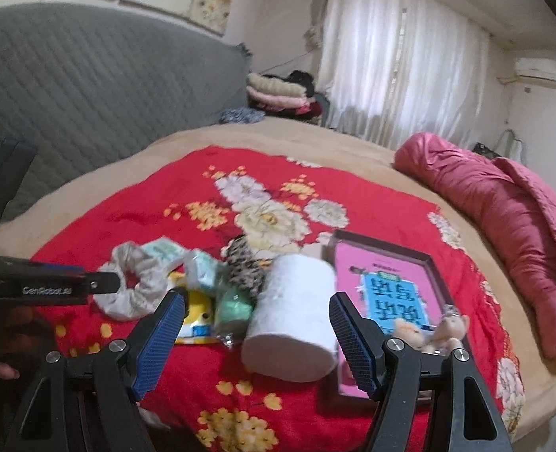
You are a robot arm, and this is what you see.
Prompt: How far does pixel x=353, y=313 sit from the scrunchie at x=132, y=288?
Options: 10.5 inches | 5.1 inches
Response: 10.5 inches

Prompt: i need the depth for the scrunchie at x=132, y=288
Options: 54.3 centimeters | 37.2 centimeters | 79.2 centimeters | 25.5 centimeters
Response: 25.5 centimeters

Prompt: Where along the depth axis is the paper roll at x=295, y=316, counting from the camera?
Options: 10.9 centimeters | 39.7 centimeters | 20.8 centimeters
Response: 20.8 centimeters

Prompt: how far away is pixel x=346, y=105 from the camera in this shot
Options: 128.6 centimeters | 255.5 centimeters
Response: 255.5 centimeters

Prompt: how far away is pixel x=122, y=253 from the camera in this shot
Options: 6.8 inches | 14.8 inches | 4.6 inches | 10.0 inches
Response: 10.0 inches

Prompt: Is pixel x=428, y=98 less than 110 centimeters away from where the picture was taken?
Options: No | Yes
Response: No

